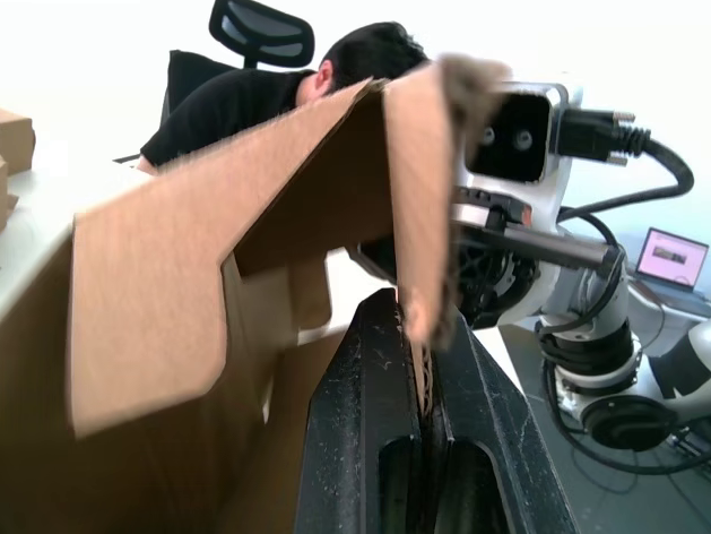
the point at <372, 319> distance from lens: 7.4 cm
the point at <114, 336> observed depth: 7.5 cm
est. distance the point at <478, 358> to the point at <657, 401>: 35.5 cm
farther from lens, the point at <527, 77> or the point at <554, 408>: the point at <554, 408>
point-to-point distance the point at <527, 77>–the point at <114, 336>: 16.8 cm
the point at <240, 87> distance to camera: 94.0 cm
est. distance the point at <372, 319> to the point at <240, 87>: 98.0 cm
